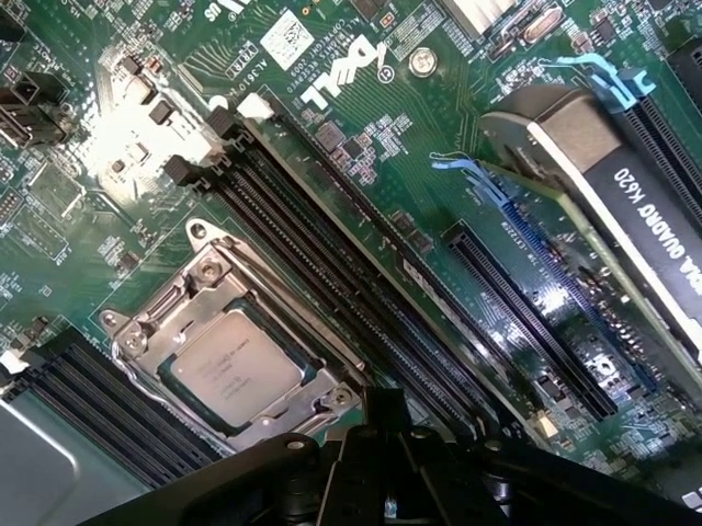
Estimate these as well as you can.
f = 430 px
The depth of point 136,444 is 7.5 inches.
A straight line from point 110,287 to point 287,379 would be 3.1 inches long.
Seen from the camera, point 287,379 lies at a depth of 6.5 inches.
